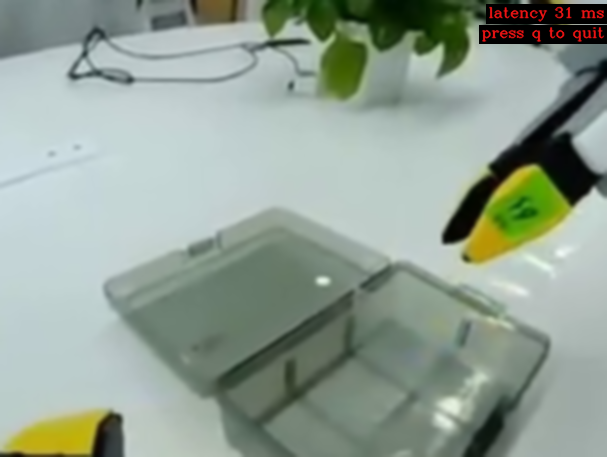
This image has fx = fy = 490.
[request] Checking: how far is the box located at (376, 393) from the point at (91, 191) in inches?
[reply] about 13.1 inches
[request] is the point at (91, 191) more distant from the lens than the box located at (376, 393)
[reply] yes
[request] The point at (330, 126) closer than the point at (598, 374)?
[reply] no
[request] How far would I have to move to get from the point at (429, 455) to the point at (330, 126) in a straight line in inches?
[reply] about 18.9 inches
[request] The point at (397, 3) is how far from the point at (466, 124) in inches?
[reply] about 8.5 inches
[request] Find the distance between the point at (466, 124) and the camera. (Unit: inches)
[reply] about 27.9 inches
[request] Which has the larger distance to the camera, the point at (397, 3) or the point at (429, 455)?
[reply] the point at (397, 3)
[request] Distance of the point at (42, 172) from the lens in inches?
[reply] about 18.6 inches
